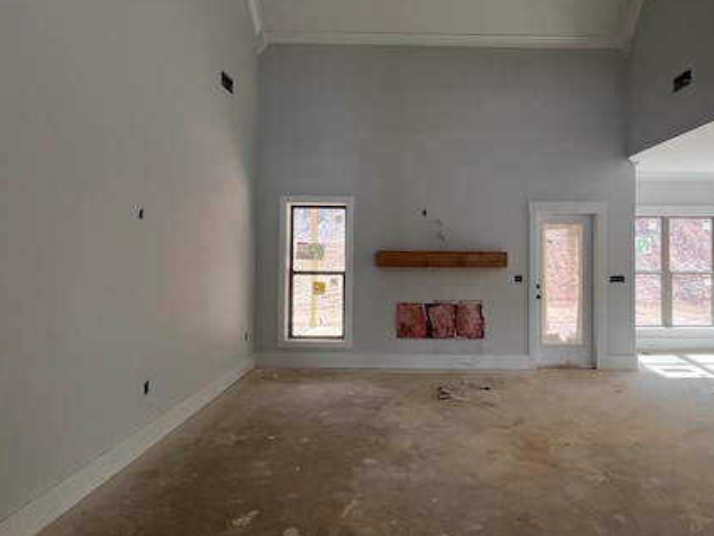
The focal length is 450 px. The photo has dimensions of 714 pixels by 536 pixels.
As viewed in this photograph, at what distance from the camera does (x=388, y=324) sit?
18.4 ft

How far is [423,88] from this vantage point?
5450 millimetres

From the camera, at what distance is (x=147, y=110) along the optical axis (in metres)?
3.32

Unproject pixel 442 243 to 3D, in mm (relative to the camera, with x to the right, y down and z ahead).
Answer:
(1100, -317, 5500)

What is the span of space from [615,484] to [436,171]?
3.87 meters

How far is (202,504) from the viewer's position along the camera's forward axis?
266cm

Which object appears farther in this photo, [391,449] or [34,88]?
[391,449]

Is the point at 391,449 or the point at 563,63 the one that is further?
the point at 563,63

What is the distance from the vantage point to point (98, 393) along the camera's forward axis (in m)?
2.96

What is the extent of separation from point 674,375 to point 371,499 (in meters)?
4.40

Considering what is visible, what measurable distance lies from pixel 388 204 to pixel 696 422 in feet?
12.6

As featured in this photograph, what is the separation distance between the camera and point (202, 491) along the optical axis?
282cm

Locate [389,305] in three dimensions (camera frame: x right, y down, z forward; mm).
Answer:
(452, 457, 5594)

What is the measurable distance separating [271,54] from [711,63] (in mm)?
4742

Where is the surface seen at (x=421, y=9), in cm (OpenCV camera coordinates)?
(78, -303, 503)

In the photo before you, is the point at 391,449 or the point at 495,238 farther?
the point at 495,238

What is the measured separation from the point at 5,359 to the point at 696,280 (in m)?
7.98

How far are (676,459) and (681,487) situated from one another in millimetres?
441

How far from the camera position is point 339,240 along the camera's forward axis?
573 centimetres

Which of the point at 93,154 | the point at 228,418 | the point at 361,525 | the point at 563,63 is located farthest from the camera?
the point at 563,63

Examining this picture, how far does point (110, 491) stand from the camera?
9.54ft

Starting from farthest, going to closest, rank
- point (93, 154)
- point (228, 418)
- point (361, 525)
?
point (228, 418), point (93, 154), point (361, 525)

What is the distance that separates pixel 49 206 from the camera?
2.52 metres
